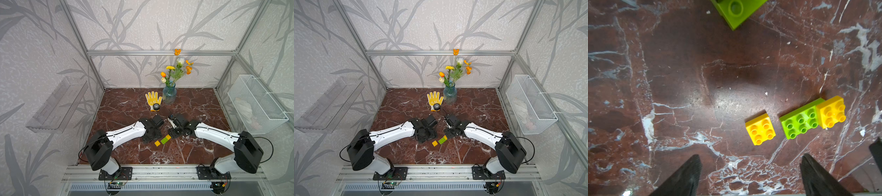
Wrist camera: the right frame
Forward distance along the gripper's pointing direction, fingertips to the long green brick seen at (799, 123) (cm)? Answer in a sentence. For the fingertips to be even with the long green brick seen at (799, 123), the arm must advance 5.9 cm.
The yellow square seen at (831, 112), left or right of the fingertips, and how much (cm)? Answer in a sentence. I need to move sideways to line up with the yellow square seen at (831, 112), and the move is 10.0 cm right.
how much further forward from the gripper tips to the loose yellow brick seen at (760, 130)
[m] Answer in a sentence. Along the gripper's pointing direction, the loose yellow brick seen at (760, 130) lies ahead of the fingertips by 0.055 m.
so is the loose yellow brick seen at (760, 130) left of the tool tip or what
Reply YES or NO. NO
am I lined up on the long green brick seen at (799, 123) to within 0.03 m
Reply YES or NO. NO
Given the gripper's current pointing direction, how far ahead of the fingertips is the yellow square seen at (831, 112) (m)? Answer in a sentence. Along the gripper's pointing direction, the yellow square seen at (831, 112) lies ahead of the fingertips by 0.061 m.
